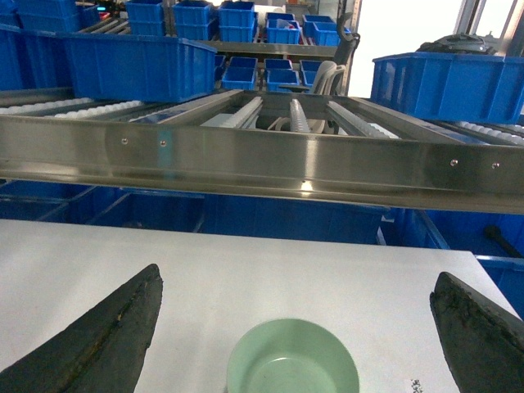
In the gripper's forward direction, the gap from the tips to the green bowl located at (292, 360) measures 14.0 centimeters.
